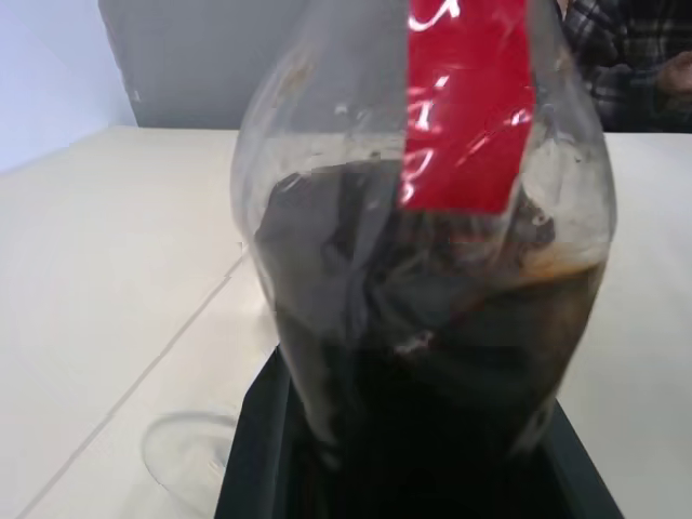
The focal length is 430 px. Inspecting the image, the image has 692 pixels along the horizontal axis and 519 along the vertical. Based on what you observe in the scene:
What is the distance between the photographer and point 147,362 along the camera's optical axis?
24.4 cm

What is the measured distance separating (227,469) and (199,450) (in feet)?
0.487

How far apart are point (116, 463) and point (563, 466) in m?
0.194

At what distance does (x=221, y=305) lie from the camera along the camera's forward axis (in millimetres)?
286

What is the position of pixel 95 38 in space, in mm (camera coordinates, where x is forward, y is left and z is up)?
(650, 383, 348)

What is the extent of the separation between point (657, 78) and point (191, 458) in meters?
1.063

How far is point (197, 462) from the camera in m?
0.185

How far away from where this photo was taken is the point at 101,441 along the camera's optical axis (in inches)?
7.89

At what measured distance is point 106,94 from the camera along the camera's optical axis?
2.249 feet

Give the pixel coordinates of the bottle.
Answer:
[427,304]

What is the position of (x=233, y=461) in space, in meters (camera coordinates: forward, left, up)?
(0.061, 0.016, -0.028)

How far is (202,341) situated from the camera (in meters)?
0.258

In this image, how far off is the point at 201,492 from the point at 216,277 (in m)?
0.168

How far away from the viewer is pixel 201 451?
0.620 feet

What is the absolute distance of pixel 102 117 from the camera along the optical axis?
2.238ft
